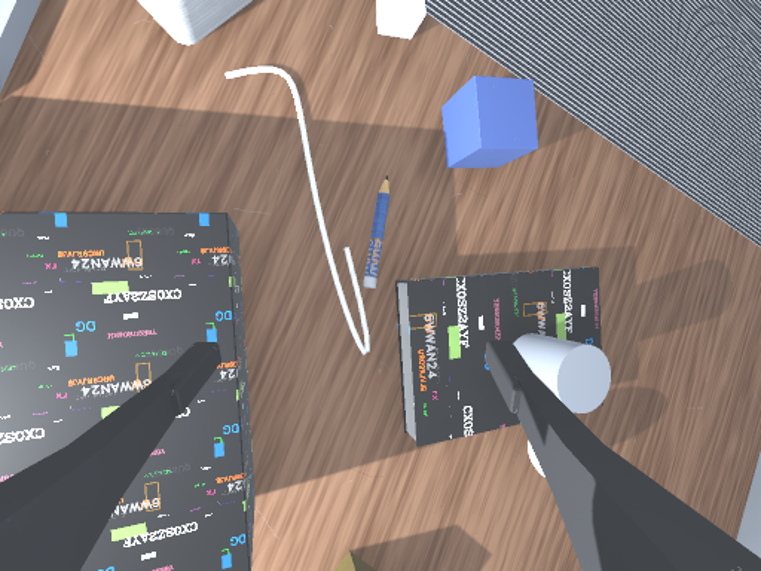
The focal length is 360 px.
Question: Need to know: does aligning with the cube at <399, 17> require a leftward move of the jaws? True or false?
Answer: False.

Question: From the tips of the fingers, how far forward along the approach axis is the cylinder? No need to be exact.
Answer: 12 centimeters.

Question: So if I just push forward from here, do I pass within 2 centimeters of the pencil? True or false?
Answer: True.

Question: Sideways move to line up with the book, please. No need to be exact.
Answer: Right: 8 centimeters.

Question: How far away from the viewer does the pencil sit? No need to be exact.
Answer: 30 centimeters.

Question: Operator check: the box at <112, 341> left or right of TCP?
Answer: Left.

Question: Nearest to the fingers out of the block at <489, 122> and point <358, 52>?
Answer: The block at <489, 122>.

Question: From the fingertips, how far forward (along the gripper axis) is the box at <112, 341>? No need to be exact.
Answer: 5 centimeters.

